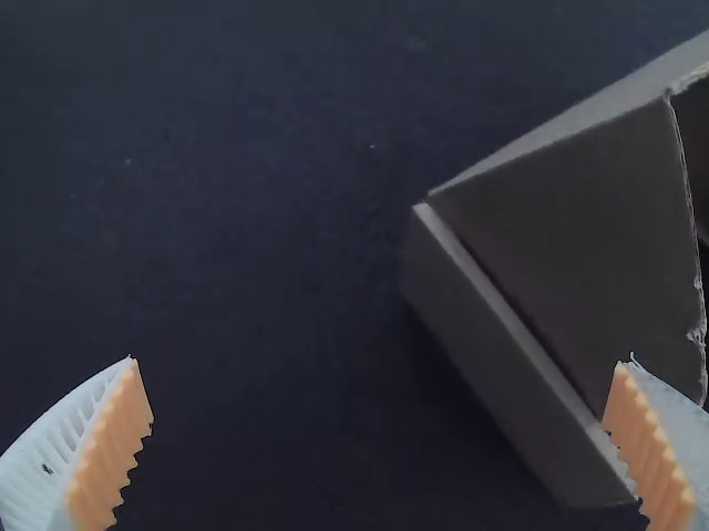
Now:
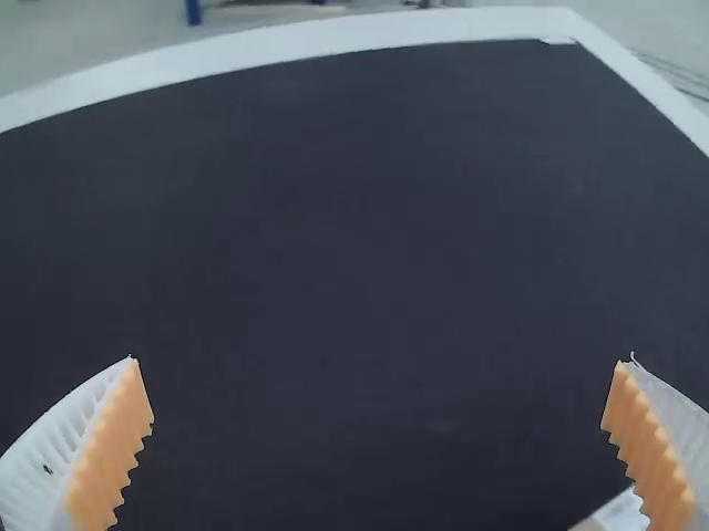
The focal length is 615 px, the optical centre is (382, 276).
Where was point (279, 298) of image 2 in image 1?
out of view
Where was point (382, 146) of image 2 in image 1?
out of view
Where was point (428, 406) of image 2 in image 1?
[396, 29]
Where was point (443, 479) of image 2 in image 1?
[425, 105]
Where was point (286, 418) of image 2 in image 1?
[224, 62]
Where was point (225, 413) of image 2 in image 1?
[153, 72]
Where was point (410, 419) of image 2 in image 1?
[375, 44]
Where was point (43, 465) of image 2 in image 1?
on the gripper
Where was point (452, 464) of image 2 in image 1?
[434, 87]
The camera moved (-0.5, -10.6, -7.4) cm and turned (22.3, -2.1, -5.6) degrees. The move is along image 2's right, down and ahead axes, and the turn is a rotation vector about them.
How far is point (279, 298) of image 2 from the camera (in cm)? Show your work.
Same point in image 1: out of view, so can't triangulate
Depth by eye ≈ 53.2 cm
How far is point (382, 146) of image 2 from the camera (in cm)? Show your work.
Same point in image 1: out of view, so can't triangulate
Depth by eye ≈ 69.9 cm
